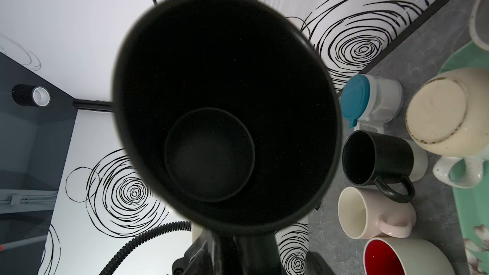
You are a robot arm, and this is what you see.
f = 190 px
### If the picture were mirrored horizontally, on which side of the cream mug near [455, 113] would the small black mug near [377, 158] show up, left or right?
A. left B. right
B. right

### If this photo were rotated a quarter turn counterclockwise, would the pink mug near [371, 213] end up below or above the cream mug near [455, 113]?
A. above B. below
B. below

### If this photo were rotated a quarter turn clockwise, which part would the red-lined mug near [407, 270] end up in, top or bottom?
A. bottom B. top
A. bottom

